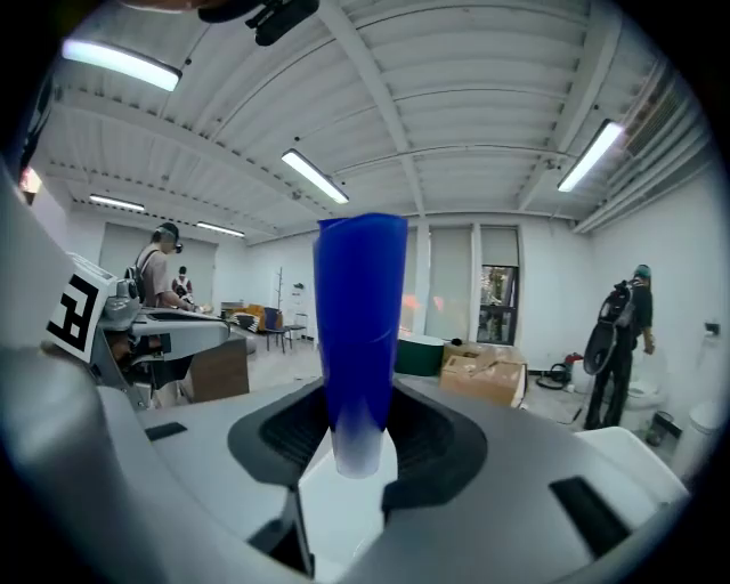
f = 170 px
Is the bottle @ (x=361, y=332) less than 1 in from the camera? no
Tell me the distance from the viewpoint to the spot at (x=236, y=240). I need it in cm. 475.8 cm
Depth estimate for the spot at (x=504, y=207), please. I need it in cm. 220.3 cm
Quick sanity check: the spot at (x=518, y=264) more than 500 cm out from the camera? no
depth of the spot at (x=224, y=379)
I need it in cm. 103.0 cm
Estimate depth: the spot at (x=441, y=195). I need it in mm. 2490 mm
